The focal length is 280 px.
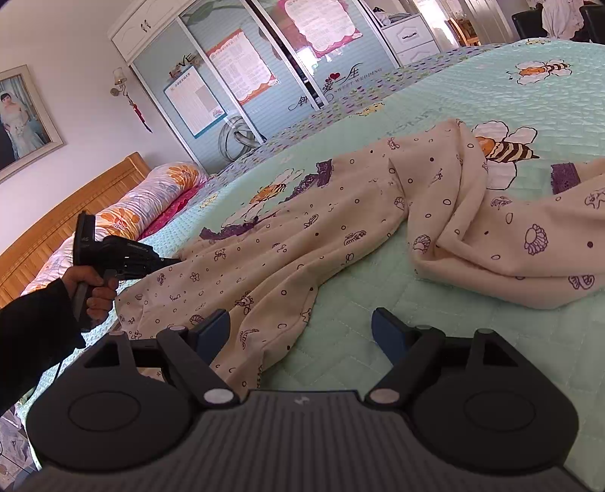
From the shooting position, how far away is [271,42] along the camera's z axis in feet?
6.235

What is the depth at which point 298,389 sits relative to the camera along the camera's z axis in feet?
0.437

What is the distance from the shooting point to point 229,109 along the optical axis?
2.293 meters

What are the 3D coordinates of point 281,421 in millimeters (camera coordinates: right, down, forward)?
(-4, 35, 48)

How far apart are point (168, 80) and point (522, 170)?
2919 mm

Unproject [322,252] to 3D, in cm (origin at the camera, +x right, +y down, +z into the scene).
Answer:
(1.3, 0.4, 20.3)

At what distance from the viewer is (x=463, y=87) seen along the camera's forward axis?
408 millimetres

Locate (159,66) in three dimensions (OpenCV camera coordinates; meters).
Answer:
(-1.413, -1.754, 2.060)

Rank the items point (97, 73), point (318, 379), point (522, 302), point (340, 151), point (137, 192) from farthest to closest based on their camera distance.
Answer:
point (97, 73) → point (137, 192) → point (340, 151) → point (318, 379) → point (522, 302)

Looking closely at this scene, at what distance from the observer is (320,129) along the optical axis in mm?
853

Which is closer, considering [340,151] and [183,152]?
[340,151]

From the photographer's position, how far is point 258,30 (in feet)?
6.050

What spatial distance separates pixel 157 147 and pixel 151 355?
103.46 inches

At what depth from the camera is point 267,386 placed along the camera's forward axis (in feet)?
0.472

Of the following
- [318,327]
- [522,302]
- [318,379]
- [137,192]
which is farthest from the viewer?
[137,192]

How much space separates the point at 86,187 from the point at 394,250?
6.079ft

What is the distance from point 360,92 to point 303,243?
120.0 centimetres

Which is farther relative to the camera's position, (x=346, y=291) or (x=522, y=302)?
(x=346, y=291)

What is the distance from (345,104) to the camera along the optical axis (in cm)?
105.0

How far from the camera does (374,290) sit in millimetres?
162

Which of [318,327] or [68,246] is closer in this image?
[318,327]

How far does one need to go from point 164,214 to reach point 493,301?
1.490m

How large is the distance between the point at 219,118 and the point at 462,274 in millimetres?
2684
